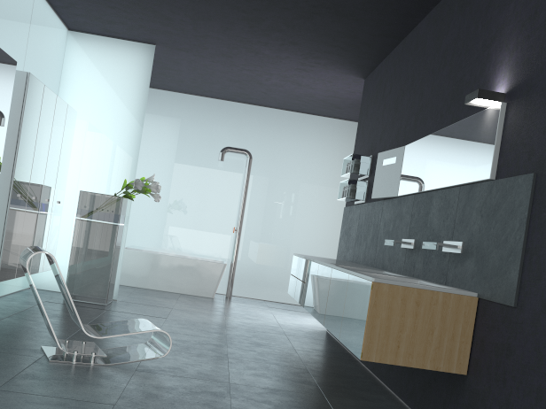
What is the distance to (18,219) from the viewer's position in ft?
28.3

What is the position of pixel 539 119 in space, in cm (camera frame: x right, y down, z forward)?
(161, -51, 474)

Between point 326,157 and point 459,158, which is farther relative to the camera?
point 326,157

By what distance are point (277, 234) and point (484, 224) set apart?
10223mm

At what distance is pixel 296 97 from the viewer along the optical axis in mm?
14124

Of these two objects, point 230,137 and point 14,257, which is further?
point 230,137

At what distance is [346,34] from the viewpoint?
31.0ft

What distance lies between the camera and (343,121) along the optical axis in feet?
51.3

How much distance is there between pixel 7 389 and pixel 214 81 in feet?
30.7

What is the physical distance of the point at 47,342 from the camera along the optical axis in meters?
7.14

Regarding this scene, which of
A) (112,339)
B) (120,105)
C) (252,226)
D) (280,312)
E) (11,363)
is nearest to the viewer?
(11,363)

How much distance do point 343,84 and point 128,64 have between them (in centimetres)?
330

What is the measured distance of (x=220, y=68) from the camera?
41.4 feet

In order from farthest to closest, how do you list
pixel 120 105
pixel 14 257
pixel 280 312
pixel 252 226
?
1. pixel 252 226
2. pixel 280 312
3. pixel 120 105
4. pixel 14 257

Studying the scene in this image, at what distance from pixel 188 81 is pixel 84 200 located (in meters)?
4.27

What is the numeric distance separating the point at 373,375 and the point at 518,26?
401 centimetres

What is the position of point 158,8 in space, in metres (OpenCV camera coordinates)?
(-1.39, -2.37, 9.64)

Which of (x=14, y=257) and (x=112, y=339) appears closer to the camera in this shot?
(x=112, y=339)

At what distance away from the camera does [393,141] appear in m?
8.92

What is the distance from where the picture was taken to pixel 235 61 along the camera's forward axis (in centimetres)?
1193

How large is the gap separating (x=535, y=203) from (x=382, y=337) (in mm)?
1357

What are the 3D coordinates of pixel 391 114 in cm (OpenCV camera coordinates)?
(140, -106, 933)

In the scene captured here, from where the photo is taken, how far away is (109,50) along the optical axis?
455 inches
